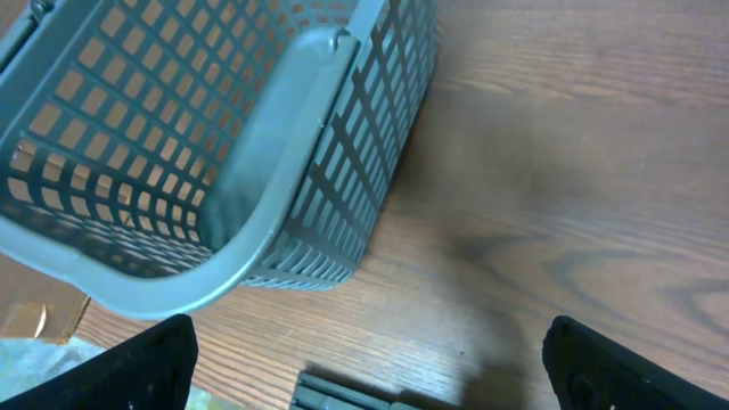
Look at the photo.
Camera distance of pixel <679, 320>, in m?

The depth is 0.344 m.

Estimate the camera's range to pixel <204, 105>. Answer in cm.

Somewhere near 44.2 cm.

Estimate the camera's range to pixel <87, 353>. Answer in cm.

49.1 cm.

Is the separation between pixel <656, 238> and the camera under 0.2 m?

no

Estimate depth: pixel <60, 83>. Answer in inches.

12.1 in.

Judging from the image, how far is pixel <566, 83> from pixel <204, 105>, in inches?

Roughly 17.4 in in a straight line.

